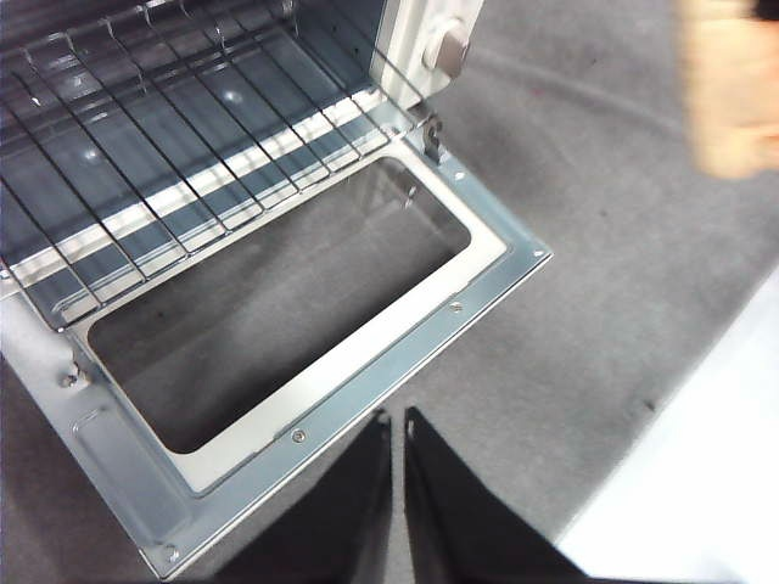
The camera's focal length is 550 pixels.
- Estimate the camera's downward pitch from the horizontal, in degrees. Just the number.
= 60
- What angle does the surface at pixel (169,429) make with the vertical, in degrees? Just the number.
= 88
